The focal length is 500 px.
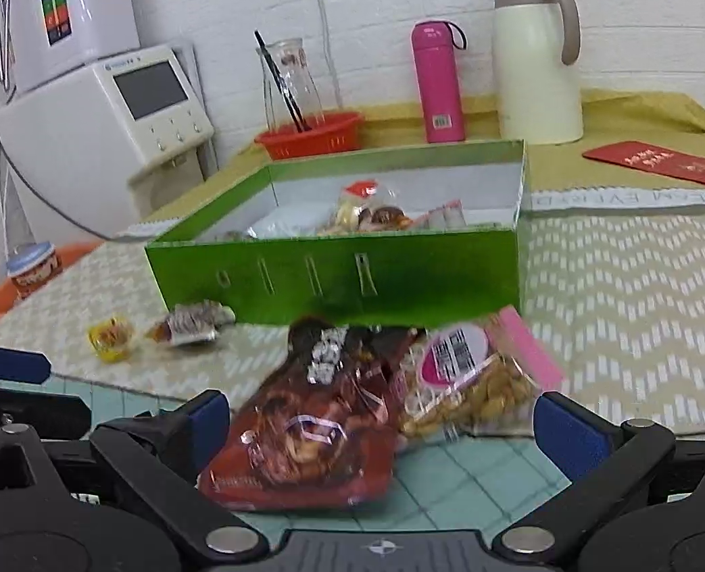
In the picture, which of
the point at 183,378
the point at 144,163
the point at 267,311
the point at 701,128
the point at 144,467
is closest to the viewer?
the point at 144,467

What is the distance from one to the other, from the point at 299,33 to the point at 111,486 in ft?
2.973

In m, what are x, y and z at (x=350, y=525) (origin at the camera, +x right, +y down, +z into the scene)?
(-0.002, 0.103, 0.200)

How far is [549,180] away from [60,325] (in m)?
0.546

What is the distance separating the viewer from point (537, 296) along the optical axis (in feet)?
1.069

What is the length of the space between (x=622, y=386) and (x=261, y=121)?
0.868 m

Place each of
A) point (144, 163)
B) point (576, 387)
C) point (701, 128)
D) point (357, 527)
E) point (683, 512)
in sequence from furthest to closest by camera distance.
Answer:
point (144, 163)
point (701, 128)
point (576, 387)
point (357, 527)
point (683, 512)

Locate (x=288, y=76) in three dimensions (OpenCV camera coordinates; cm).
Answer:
(-10.5, -33.4, 75.5)

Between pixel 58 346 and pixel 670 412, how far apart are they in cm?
47.3

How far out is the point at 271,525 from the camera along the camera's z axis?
207 millimetres

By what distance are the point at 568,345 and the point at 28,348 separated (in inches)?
18.33

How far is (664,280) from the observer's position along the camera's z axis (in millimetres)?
304

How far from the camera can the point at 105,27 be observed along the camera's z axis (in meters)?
0.764

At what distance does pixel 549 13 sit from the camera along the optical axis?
0.588 metres

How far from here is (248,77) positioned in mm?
906

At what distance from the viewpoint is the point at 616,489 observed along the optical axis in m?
0.062

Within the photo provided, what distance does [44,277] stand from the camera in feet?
2.606

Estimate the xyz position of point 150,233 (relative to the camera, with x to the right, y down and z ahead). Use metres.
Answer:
(-0.278, -0.070, 0.650)

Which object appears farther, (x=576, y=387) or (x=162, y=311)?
(x=162, y=311)

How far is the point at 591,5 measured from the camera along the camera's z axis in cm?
64.1

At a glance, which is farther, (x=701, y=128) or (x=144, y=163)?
(x=144, y=163)

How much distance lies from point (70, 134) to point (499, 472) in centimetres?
93.1
